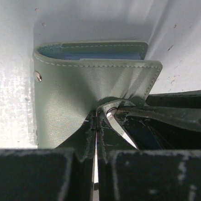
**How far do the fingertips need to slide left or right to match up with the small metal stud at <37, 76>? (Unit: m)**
left 0.036 meters

